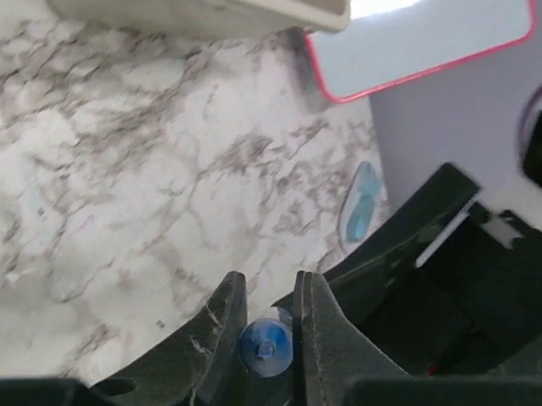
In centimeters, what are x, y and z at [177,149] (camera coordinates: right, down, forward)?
(-8.1, -4.6, 47.6)

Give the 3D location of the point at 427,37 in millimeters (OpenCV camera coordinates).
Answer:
(190, -201, 646)

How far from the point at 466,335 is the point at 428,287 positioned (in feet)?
0.093

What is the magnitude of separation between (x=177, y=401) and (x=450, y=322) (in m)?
0.204

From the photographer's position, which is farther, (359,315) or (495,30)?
(495,30)

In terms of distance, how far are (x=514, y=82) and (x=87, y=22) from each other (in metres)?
0.586

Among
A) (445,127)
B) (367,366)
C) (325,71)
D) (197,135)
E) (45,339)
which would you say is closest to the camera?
(367,366)

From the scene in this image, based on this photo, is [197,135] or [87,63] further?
[197,135]

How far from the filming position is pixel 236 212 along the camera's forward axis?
537 millimetres

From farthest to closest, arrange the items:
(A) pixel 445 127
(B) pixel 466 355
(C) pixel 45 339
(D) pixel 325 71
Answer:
(A) pixel 445 127, (D) pixel 325 71, (C) pixel 45 339, (B) pixel 466 355

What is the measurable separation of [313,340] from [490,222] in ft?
0.600

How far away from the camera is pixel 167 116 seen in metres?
0.468

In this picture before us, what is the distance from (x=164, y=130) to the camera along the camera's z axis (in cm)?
46.4

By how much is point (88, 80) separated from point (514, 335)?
13.11 inches

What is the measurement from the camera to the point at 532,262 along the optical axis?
22.9 centimetres

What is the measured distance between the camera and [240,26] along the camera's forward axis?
1.386 feet

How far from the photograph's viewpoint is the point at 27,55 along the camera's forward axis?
366 millimetres

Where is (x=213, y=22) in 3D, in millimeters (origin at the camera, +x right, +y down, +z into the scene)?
(-43, -135, 409)

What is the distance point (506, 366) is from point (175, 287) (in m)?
0.311

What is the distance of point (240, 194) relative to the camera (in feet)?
1.789

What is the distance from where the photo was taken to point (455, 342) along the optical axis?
0.780 ft

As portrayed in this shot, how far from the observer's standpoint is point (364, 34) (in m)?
0.631

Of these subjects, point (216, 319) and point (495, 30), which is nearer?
point (216, 319)
